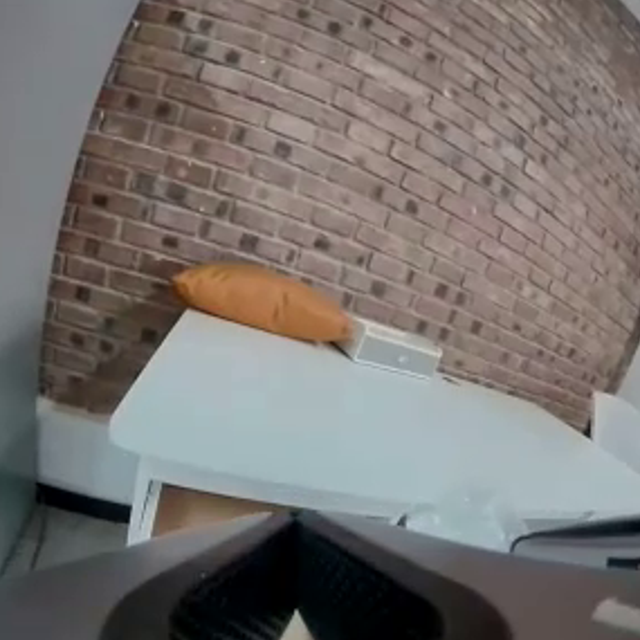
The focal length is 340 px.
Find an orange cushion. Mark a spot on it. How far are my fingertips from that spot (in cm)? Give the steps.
Where the fingertips would meet: pixel (322, 506), depth ≈ 11.0 cm
Orange cushion: pixel (254, 297), depth ≈ 67.1 cm
Forward = object depth - fingertip depth = 67.1 - 11.0 = 56.1 cm
Right of the fingertips ≈ -9.6 cm
Down from the fingertips ≈ -16.0 cm
Total distance = √(forward² + right² + down²) = √(56.1² + (-9.6)² + (-16.0)²) = 59.1 cm
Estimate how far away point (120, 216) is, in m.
0.710
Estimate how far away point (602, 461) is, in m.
0.731
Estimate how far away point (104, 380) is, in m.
0.828
